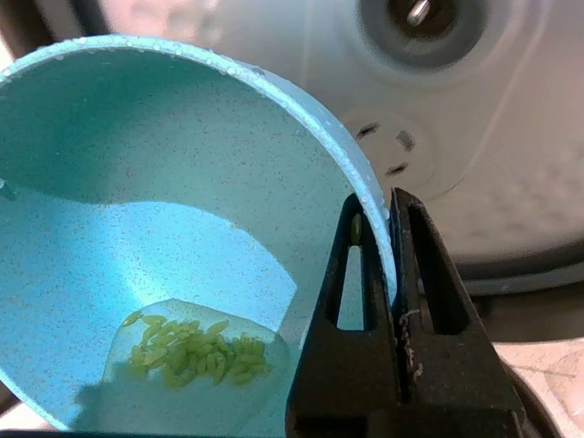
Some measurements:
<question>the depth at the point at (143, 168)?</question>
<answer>0.162 m.</answer>
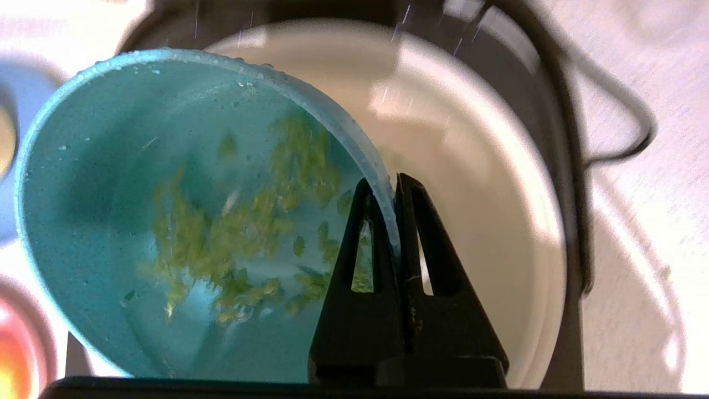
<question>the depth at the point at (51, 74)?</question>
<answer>0.332 m.</answer>
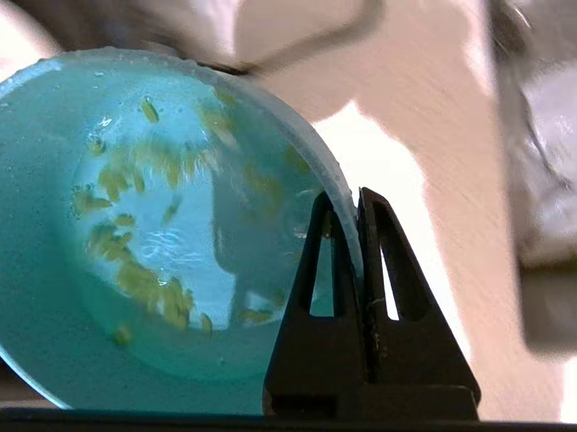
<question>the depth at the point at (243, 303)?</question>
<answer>0.158 m.</answer>
